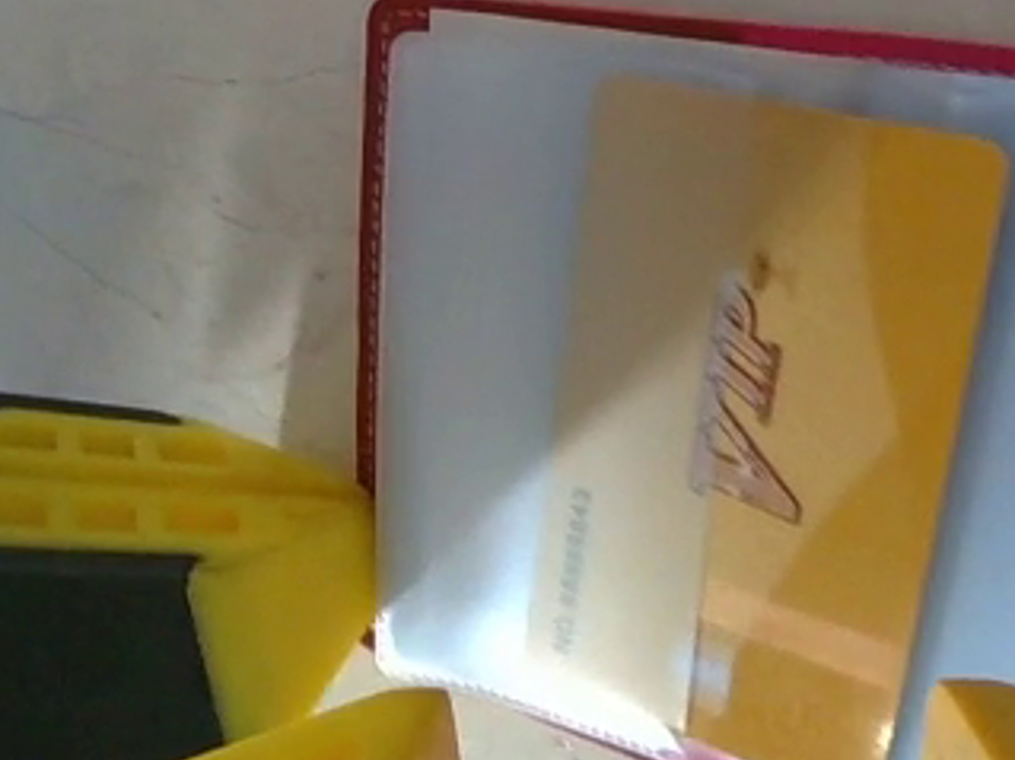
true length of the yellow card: 3.3 inches.
